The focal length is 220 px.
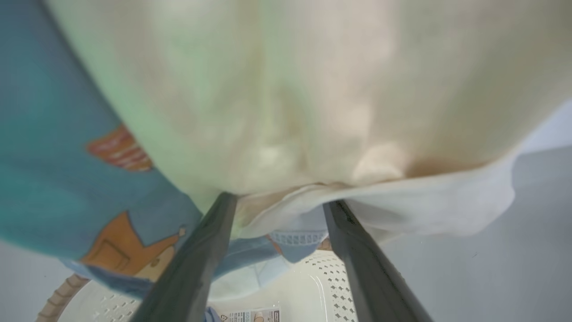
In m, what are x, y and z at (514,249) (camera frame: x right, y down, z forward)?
(0.416, 0.168, 0.377)

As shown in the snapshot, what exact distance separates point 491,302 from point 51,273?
2.069 ft

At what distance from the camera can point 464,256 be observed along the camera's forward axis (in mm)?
353

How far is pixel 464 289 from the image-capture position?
334mm

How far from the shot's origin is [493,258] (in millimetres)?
362

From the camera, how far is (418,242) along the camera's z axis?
34.2 cm

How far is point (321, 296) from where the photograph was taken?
0.283m

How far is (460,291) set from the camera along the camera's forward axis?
0.332 m

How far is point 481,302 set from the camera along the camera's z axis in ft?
1.091

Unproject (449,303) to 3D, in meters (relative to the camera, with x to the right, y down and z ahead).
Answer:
(0.251, 0.224, 0.323)

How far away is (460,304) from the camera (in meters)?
0.326

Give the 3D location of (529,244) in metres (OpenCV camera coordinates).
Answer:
(0.460, 0.166, 0.387)

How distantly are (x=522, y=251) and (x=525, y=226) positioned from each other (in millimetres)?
53

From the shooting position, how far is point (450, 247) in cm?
35.2
